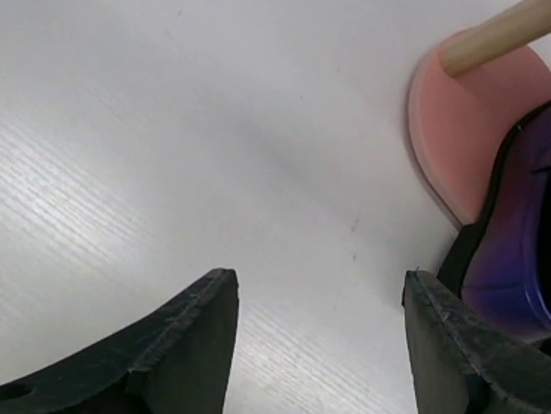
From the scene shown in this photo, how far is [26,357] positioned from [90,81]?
185 millimetres

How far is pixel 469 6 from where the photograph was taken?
548mm

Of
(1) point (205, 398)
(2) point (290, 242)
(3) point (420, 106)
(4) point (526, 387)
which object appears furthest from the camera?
(3) point (420, 106)

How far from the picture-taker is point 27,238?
38.9cm

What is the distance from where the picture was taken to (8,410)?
0.068 meters

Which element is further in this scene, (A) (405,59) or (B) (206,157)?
(A) (405,59)

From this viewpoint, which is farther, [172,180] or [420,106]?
[420,106]

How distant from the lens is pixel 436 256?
1.637ft

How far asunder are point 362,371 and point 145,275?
0.606 feet

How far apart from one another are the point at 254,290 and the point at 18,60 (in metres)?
0.221

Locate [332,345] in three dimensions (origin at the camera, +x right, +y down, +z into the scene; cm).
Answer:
(4.5, 10.9, 45.4)

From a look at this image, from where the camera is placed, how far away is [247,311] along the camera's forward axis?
433 millimetres

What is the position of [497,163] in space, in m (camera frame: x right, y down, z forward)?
(0.195, -0.038, 0.493)

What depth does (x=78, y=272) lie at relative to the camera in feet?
1.301

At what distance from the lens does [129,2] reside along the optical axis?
0.432m

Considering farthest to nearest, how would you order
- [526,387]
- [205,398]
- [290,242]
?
[290,242] > [205,398] > [526,387]

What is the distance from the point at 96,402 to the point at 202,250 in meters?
0.355

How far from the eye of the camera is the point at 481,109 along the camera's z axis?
499 millimetres

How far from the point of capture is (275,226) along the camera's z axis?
0.450 m

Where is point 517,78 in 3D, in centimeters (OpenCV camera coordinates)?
(22.2, -11.8, 51.7)

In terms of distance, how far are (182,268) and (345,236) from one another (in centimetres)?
13.2

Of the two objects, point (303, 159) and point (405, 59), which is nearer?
point (303, 159)
